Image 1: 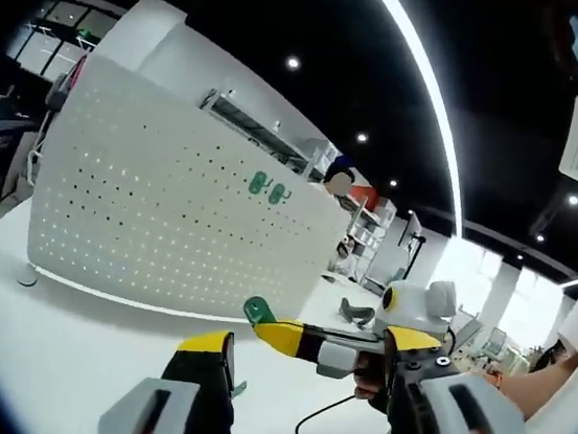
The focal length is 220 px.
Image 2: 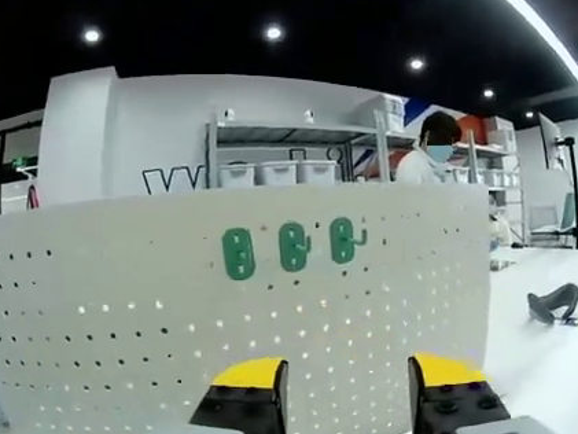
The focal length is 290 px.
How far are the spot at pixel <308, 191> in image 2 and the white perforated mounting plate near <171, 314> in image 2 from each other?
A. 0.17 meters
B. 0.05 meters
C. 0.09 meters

A.

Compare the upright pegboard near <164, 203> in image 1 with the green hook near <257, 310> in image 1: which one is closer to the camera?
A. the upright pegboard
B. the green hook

B.

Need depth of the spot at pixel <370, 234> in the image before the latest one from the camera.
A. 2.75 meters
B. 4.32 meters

B.

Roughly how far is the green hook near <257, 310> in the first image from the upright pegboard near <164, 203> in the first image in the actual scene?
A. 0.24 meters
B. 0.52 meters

A.

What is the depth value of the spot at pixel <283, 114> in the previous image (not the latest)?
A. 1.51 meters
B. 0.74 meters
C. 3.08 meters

C.

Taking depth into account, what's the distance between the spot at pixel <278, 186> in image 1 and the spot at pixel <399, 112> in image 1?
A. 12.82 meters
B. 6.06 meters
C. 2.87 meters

C.

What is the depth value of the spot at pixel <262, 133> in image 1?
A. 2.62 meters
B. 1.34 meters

A.

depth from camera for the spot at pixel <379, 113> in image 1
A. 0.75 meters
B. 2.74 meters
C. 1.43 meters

B.

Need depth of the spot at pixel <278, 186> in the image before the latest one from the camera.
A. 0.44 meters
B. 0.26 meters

A.

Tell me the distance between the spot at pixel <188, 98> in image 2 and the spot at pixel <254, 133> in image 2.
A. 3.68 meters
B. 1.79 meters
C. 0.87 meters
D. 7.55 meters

C.

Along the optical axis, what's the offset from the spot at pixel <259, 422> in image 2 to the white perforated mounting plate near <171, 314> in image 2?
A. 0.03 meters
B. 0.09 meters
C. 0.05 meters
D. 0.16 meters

D.

